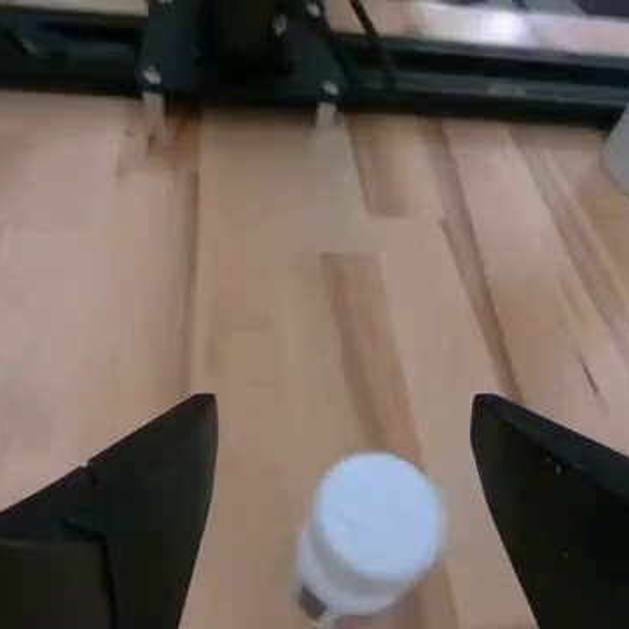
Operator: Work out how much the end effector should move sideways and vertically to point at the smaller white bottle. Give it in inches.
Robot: 0.3 inches to the right, then 1.7 inches down
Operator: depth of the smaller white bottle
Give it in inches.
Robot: 5.5 inches
